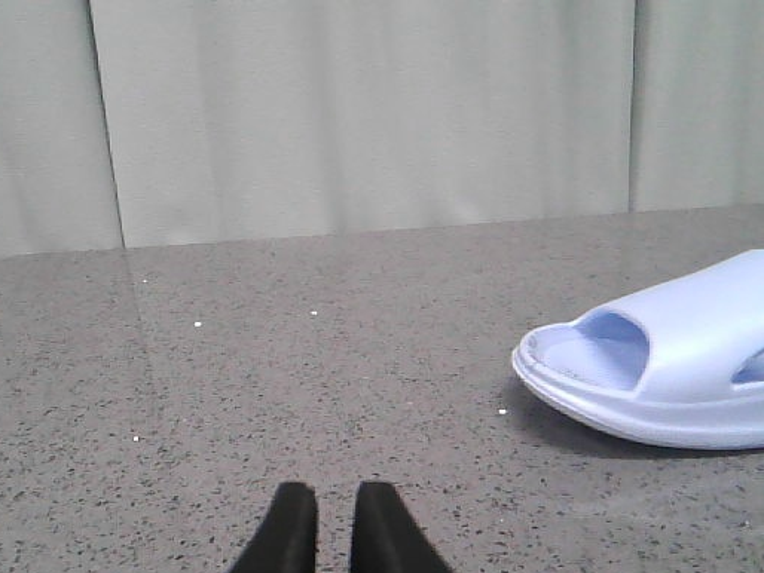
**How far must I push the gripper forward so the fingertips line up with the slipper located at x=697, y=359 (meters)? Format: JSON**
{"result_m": 0.161}

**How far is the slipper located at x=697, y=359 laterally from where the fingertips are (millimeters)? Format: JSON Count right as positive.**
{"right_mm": 141}

